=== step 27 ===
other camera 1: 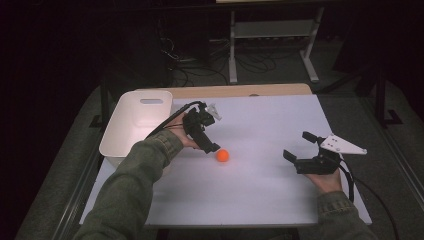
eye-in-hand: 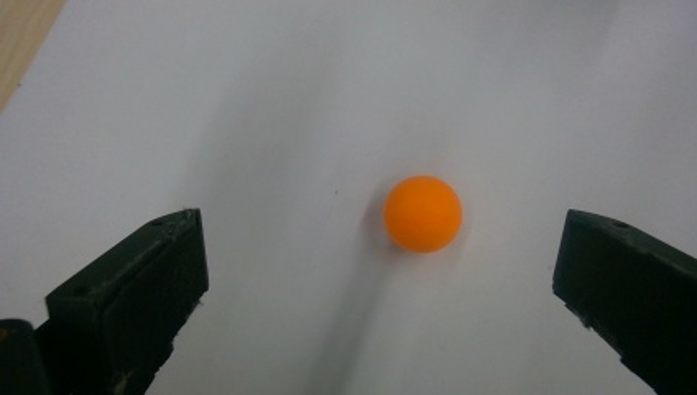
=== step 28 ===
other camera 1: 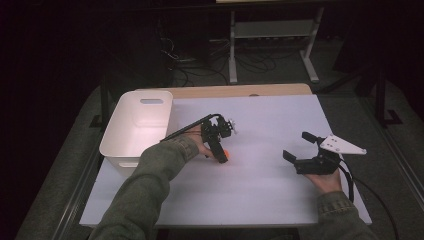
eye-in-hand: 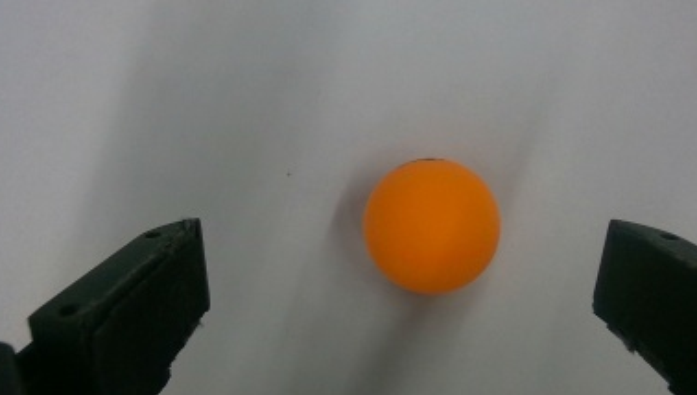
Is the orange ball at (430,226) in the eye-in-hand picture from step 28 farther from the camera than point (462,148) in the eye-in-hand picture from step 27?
No
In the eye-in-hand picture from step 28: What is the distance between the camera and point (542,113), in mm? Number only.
141
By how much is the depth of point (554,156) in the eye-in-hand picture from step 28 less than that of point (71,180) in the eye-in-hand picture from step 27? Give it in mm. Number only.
104
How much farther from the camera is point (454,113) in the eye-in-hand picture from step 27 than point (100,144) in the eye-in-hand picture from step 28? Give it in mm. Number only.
59
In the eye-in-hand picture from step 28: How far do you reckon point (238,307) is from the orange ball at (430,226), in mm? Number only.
88
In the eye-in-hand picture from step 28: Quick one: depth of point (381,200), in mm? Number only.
121
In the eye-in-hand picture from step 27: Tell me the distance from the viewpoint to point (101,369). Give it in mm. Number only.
56
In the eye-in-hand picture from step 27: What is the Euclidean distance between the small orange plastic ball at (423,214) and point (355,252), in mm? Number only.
54
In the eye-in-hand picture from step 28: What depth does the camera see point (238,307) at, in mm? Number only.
158
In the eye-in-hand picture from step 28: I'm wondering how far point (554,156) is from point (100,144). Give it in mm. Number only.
174
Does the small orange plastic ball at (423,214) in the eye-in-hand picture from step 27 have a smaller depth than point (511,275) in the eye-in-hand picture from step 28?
No
